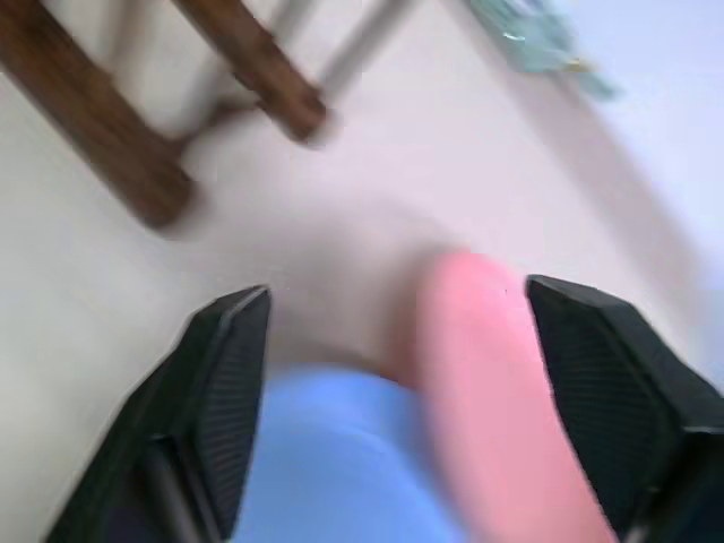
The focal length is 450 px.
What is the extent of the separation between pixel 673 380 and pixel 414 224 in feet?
0.76

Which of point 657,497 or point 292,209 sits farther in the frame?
point 292,209

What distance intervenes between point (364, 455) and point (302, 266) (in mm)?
94

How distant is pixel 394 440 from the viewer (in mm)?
201

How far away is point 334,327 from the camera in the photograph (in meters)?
0.22

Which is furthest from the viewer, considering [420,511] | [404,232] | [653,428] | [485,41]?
[485,41]

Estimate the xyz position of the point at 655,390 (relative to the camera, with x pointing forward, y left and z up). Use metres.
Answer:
(0.061, -0.042, -0.017)

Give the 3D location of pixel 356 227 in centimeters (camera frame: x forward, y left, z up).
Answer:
(25.8, 0.0, 2.5)

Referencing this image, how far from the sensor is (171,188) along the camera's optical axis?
0.18 metres

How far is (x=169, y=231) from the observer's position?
0.20m

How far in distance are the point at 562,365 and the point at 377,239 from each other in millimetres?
184

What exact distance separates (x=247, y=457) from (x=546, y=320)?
0.06 meters

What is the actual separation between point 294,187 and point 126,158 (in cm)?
8.5

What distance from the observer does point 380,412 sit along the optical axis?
20.1 centimetres

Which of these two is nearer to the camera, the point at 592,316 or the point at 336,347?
the point at 592,316

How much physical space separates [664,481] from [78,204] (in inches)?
8.13

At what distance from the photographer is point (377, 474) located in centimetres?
19.5

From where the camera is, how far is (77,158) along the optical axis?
0.621 ft

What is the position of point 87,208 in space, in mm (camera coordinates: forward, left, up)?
(184, 112, 26)

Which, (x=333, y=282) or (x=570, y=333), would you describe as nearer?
(x=570, y=333)

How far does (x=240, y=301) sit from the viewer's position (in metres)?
0.09

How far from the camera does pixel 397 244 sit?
271 millimetres

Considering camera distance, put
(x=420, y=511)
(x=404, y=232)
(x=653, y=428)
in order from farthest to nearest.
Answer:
(x=404, y=232), (x=420, y=511), (x=653, y=428)
